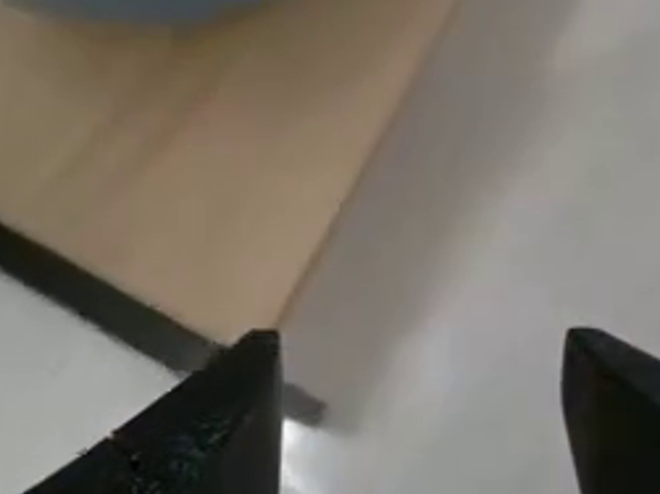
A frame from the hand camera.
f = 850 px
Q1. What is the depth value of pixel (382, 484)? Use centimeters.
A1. Around 36.7 centimeters.

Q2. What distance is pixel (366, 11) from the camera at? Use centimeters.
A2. Somewhere near 25.2 centimeters.

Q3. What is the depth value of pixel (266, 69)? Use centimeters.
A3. Depth: 25.0 centimeters.

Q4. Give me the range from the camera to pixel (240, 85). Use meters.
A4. Its depth is about 0.250 meters.

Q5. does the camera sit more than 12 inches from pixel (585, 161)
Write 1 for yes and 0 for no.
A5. 1

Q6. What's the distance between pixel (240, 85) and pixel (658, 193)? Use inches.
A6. That's roughly 8.8 inches.

